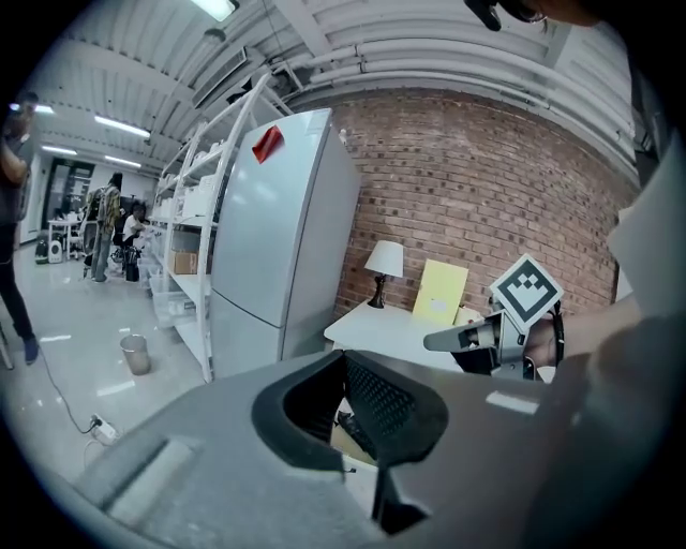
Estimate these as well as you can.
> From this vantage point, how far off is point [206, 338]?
Point [206, 338] sits 0.749 meters from the camera.
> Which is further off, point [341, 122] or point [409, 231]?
Of point [341, 122] and point [409, 231], the one farther from the camera is point [341, 122].
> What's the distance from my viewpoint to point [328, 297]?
The distance from the camera to point [328, 297] is 0.921 meters.
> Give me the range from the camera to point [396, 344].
The estimated depth of point [396, 344] from the camera is 0.494 meters.
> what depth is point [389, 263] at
From the lens, point [389, 263] is about 0.801 meters away.
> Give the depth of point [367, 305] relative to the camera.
The range from the camera to point [367, 305] is 0.891 meters.
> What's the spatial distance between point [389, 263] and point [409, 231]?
The direct distance between point [389, 263] and point [409, 231] works out to 0.303 meters.
